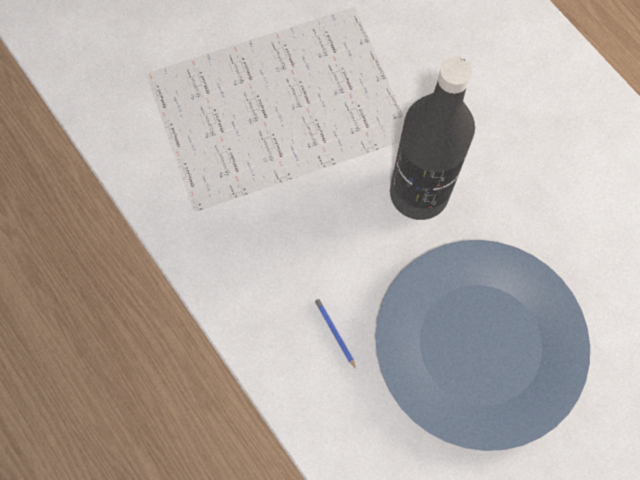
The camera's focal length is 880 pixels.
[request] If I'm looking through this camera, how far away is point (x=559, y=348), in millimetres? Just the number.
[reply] 1040
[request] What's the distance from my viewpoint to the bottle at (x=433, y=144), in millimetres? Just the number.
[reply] 915
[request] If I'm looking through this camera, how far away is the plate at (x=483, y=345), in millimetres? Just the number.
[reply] 1047
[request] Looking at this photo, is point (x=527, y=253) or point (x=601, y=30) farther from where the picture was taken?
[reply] point (x=601, y=30)
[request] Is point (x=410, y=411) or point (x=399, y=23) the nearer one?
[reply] point (x=410, y=411)
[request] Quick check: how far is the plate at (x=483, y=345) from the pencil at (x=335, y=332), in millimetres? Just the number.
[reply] 176
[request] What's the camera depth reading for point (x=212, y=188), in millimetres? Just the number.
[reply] 1114
